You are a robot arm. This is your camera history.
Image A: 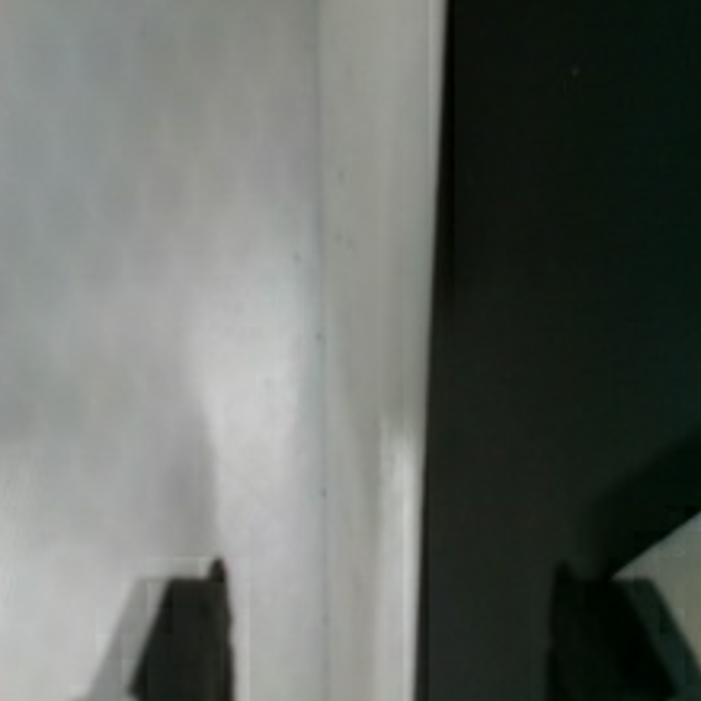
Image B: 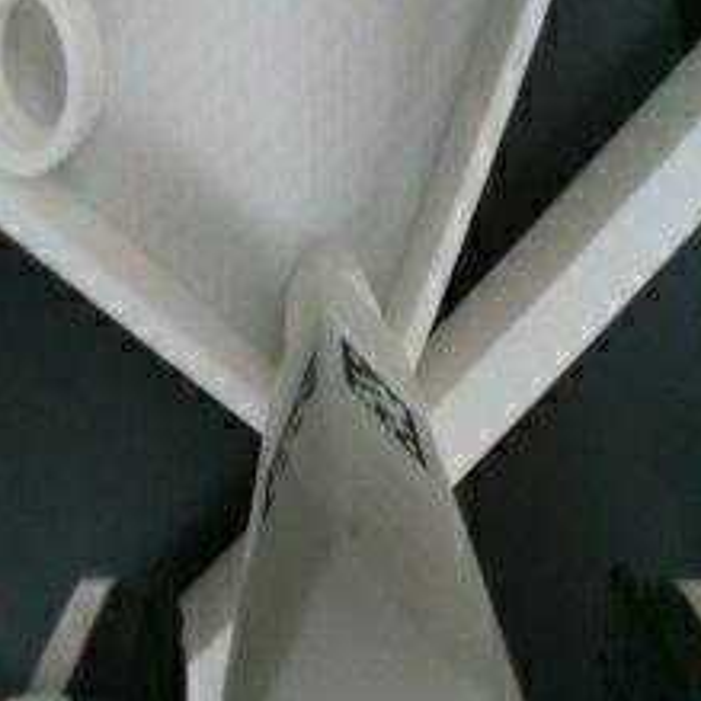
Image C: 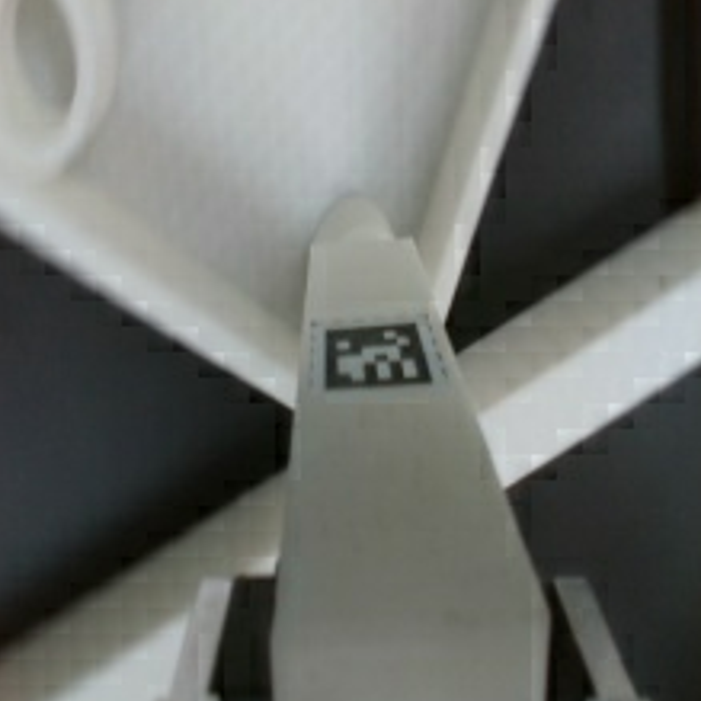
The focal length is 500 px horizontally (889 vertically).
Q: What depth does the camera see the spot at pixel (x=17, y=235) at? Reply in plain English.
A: Judging by eye, the spot at pixel (x=17, y=235) is 17.1cm from the camera.
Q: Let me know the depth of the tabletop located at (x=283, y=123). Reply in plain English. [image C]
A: The estimated depth of the tabletop located at (x=283, y=123) from the camera is 17.3cm.
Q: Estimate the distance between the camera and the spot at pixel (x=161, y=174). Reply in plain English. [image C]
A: The scene depth at the spot at pixel (x=161, y=174) is 17.2cm.
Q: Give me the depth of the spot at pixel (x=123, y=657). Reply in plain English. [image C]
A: The depth of the spot at pixel (x=123, y=657) is 18.4cm.
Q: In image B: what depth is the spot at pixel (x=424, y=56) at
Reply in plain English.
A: The scene depth at the spot at pixel (x=424, y=56) is 18.4cm.
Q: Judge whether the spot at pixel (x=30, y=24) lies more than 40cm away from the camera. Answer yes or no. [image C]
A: No.
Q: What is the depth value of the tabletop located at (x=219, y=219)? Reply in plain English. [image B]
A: The tabletop located at (x=219, y=219) lies at roughly 18.1cm from the camera.
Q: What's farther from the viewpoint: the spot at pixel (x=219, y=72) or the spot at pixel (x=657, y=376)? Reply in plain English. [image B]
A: Out of the spot at pixel (x=219, y=72) and the spot at pixel (x=657, y=376), the one further from the camera is the spot at pixel (x=657, y=376).
